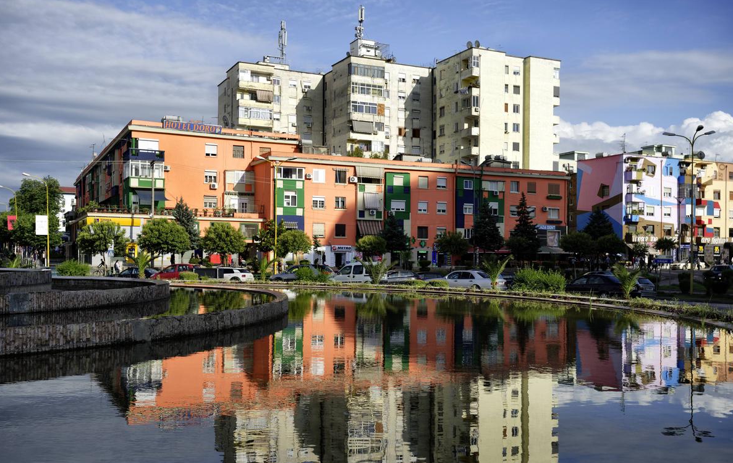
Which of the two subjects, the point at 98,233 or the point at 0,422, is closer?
the point at 0,422

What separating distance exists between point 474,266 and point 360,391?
51.5 meters

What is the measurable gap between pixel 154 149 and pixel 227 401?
2391 inches

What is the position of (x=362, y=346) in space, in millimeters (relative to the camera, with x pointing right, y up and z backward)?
(-85, -2445, -14780)

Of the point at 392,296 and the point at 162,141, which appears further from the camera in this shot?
the point at 162,141

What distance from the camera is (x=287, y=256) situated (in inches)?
2532

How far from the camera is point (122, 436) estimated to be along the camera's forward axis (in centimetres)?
751

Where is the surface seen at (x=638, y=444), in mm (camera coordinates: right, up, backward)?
(2936, -2304, -7508)

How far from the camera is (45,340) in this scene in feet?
41.2

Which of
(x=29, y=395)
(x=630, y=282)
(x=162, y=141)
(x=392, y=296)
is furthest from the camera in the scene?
(x=162, y=141)

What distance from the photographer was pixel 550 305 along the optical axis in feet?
87.6

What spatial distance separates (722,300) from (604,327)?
56.2 feet

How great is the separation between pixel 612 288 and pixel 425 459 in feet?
83.2

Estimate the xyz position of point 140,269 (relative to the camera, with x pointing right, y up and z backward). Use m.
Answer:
(-12.34, -2.09, -37.98)

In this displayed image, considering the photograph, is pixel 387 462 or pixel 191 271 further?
pixel 191 271

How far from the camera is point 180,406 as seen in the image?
8907 millimetres

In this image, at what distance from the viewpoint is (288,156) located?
67948mm

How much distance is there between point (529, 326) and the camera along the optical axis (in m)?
18.9

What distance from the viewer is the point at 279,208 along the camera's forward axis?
67009 millimetres

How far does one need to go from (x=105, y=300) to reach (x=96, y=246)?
34760 millimetres

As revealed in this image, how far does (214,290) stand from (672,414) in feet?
85.1

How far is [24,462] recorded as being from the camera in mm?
6596

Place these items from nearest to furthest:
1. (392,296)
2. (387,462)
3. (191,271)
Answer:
(387,462), (392,296), (191,271)
